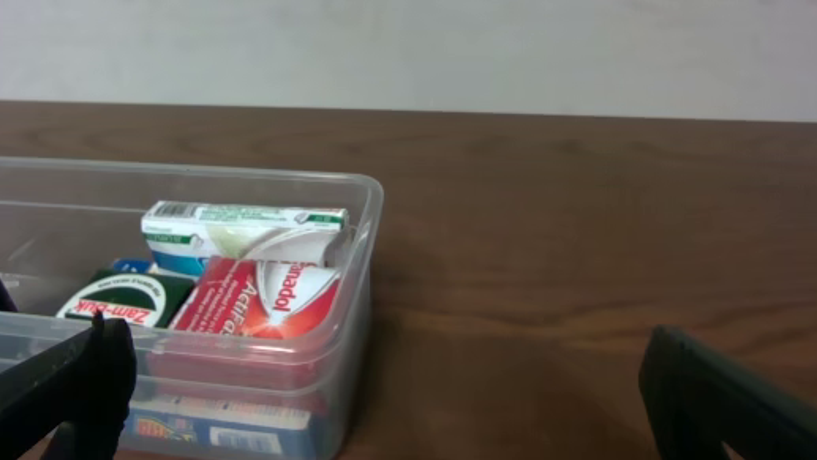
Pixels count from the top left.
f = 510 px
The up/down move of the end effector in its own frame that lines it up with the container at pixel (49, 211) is 91 mm down.
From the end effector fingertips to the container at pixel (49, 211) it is 333 mm.
